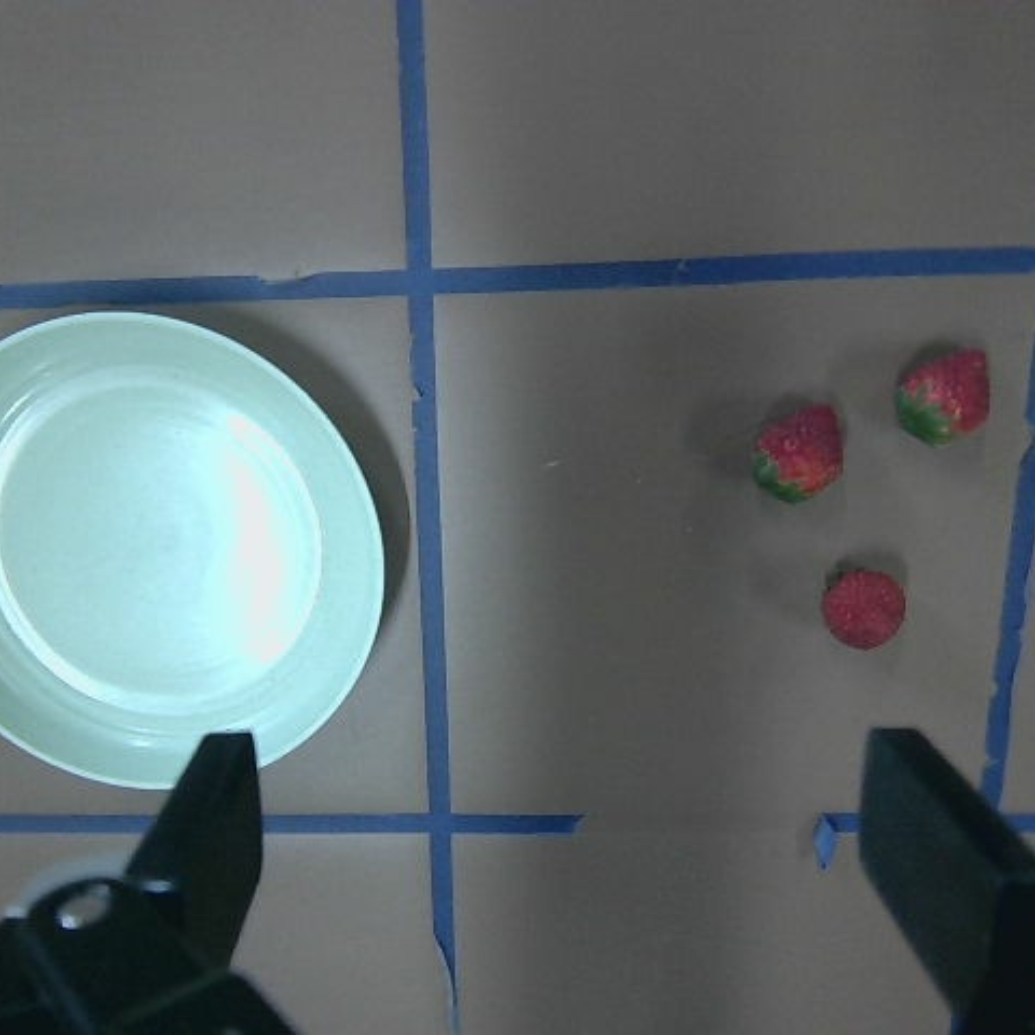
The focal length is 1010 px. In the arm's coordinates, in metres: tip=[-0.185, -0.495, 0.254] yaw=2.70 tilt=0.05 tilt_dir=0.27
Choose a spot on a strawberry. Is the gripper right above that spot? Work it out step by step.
Strawberry: at (945, 393)
Spot straight below the gripper: (552, 460)
Error right in the picture ≈ 0.141 m
Error up in the picture ≈ 0.029 m
Picture right, in the arm's axes = (cos(yaw), sin(yaw)) = (cos(2.70), sin(2.70)) = (-0.904, 0.427)
Picture up, in the arm's axes = (-sin(yaw), cos(yaw)) = (-0.427, -0.904)
Move = error right · picture right + error up · picture up = 0.141 · (-0.904, 0.427) + 0.029 · (-0.427, -0.904) = (-0.140, 0.034) m
Target = tip + move = (-0.185, -0.495) + (-0.140, 0.034) = (-0.325, -0.461) m
Length of the move = √((-0.140)² + 0.034²) = 0.144 m
Lined up (within 0.02 m)? 0.144 ≥ 0.02, so no
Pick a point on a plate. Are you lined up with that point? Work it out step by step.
Plate: at (139, 537)
Spot straight below the gripper: (552, 460)
Error right in the picture ≈ -0.170 m
Error up in the picture ≈ -0.031 m
Picture right, in the arm's axes = (cos(yaw), sin(yaw)) = (cos(2.70), sin(2.70)) = (-0.904, 0.427)
Picture up, in the arm's axes = (-sin(yaw), cos(yaw)) = (-0.427, -0.904)
Move = error right · picture right + error up · picture up = -0.170 · (-0.904, 0.427) + (-0.031) · (-0.427, -0.904) = (0.167, -0.045) m
Target = tip + move = (-0.185, -0.495) + (0.167, -0.045) = (-0.018, -0.540) m
Length of the move = √(0.167² + (-0.045)²) = 0.173 m
Lined up (within 0.02 m)? 0.173 ≥ 0.02, so no
